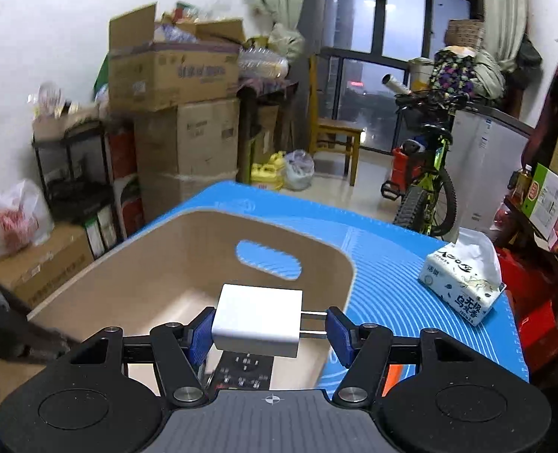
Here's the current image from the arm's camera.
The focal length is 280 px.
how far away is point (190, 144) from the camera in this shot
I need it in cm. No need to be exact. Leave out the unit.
96
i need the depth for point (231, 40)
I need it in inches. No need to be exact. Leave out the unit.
40
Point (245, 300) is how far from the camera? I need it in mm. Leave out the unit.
134
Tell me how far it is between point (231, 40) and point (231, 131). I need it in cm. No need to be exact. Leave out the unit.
42
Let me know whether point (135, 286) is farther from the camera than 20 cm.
Yes
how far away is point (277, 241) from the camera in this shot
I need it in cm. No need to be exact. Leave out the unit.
30
